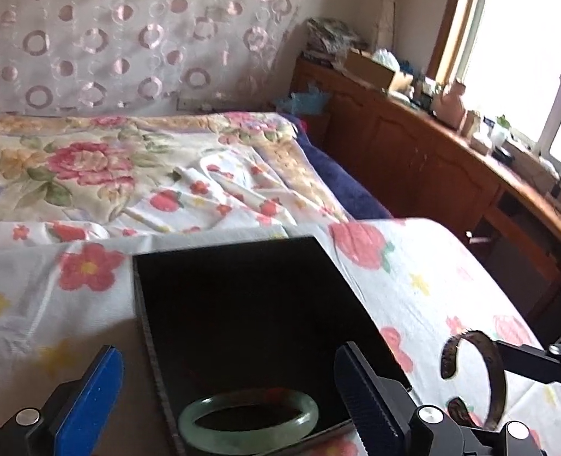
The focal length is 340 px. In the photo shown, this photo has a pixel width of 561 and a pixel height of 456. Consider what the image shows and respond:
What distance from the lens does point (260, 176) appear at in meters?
0.98

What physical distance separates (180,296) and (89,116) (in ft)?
6.18

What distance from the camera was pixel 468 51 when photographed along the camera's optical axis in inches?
61.91

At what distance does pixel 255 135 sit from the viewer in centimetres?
121.0

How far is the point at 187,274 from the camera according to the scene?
200 millimetres

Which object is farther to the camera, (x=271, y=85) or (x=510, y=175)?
(x=271, y=85)

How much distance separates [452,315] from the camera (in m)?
0.31

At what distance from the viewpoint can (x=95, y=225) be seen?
0.62 meters

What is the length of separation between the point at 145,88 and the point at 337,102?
1105 millimetres

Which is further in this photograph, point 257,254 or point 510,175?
point 510,175

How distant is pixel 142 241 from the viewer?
268 millimetres

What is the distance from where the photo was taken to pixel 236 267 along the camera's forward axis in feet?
0.71

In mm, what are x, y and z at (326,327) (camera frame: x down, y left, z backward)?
(67, -33, -223)

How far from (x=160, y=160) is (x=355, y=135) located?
1.16 meters

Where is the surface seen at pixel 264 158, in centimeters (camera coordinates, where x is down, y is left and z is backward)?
(-23.0, 4.8, -109.5)

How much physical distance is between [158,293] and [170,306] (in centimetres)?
1.4

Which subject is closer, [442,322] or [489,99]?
[442,322]

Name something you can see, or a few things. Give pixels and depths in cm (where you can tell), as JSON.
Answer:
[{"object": "wooden cabinet", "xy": [414, 151], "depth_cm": 145.3}, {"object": "black box", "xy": [149, 325]}, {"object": "pale green jade bangle", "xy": [249, 441]}, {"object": "cuff", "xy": [498, 381], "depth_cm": 15.7}, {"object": "floral quilt", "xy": [100, 162], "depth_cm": 84.8}]
